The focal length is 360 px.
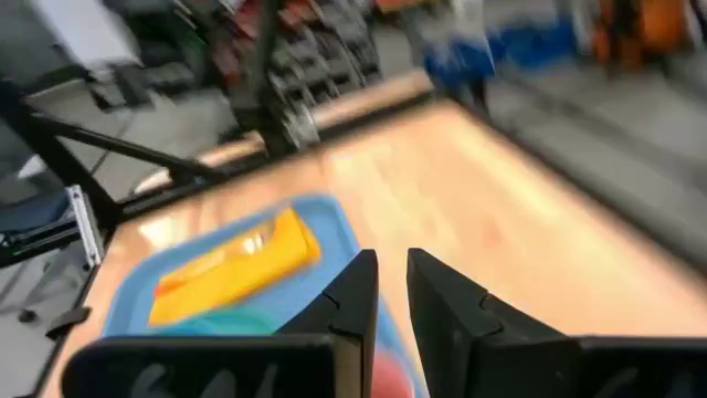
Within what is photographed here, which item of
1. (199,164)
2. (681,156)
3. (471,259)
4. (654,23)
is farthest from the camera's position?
(654,23)

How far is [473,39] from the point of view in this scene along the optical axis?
9.265 ft

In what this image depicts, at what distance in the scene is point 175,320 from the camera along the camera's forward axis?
46.0 cm

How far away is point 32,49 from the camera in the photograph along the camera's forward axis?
14.151 feet

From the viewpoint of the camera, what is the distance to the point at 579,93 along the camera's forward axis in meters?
2.11

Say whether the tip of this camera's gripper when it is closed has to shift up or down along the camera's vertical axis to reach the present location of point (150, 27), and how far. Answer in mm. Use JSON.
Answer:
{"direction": "up", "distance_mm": 222}

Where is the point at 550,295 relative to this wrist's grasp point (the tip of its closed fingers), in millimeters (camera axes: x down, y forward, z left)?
(78, 252, -190)

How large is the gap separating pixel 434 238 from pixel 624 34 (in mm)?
2407

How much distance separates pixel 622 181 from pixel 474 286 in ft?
6.03

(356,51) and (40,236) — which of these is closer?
(40,236)

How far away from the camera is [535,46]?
244.4 cm

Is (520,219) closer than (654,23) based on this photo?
Yes

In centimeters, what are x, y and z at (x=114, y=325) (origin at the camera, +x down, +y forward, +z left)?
(16.6, 46.7, 31.9)

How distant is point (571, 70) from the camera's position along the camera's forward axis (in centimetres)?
234.8

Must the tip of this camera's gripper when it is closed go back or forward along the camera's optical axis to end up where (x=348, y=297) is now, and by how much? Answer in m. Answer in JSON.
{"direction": "back", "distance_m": 0.038}

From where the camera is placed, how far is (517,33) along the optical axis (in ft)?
8.49

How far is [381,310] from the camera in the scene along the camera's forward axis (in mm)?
377

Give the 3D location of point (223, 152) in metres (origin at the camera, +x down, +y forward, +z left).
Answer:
(-0.111, 0.810, 0.299)

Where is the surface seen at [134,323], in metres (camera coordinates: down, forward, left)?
(0.167, 0.481, 0.301)

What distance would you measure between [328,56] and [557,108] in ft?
4.57

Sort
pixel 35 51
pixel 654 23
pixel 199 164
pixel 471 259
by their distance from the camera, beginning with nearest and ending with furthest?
1. pixel 471 259
2. pixel 199 164
3. pixel 654 23
4. pixel 35 51

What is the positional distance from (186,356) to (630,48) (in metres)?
2.81

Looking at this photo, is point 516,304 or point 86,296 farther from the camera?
point 86,296

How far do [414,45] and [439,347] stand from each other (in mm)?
2754

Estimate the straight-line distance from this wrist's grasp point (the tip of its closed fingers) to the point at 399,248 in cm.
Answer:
36.1

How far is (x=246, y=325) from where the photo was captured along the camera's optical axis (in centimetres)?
40.6

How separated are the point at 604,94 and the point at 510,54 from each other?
75.3 cm
